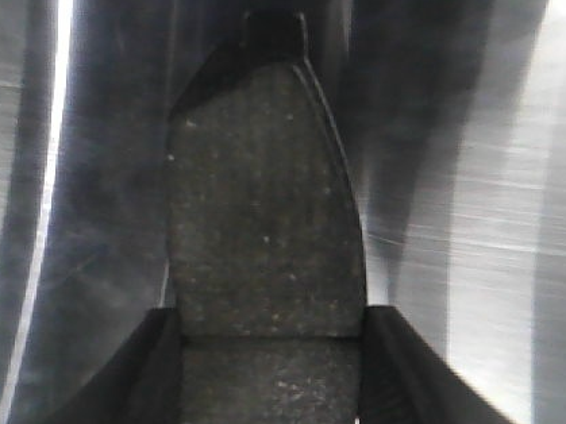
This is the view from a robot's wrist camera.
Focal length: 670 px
Tell me the distance from the camera to point <388, 56>. Use centimeters.

15.4 centimetres

what depth is point <446, 231> at
Use centimeters.

16.7 centimetres

12 centimetres: is point <23, 286> farther than that from the camera?

yep

